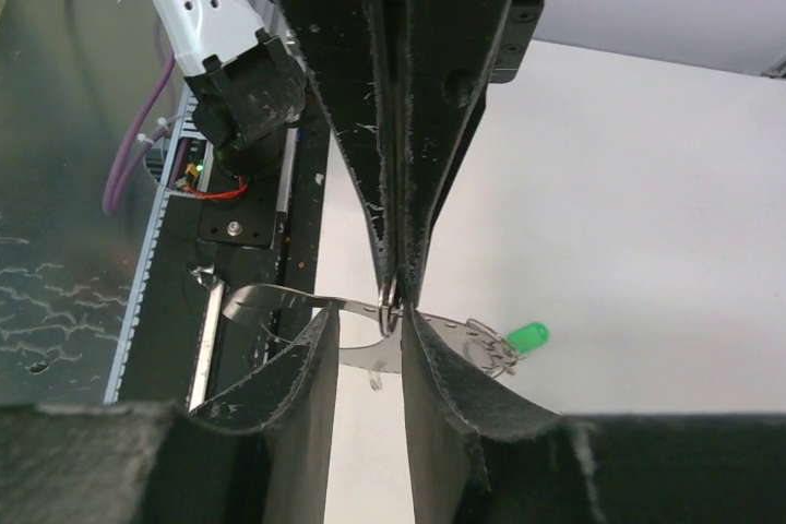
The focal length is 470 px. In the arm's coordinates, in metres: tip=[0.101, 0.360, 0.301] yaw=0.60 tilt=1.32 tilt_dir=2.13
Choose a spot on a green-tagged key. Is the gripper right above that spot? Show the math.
Green-tagged key: at (528, 337)
Going straight down, the gripper lands at: (325, 416)
Error right in the image ≈ 0.195 m
Error up in the image ≈ 0.075 m
Image right, in the arm's axes = (cos(yaw), sin(yaw)) = (cos(0.60), sin(0.60)) = (0.825, 0.565)
Image up, in the arm's axes = (-sin(yaw), cos(yaw)) = (-0.565, 0.825)
Move = error right × image right + error up × image up = 0.195 × (0.825, 0.565) + 0.075 × (-0.565, 0.825) = (0.118, 0.172) m
New position = tip + move = (0.101, 0.360) + (0.118, 0.172) = (0.219, 0.532) m
Length of the move = √(0.118² + 0.172²) = 0.209 m
Lined up (within 0.02 m)? 0.209 ≥ 0.02, so no
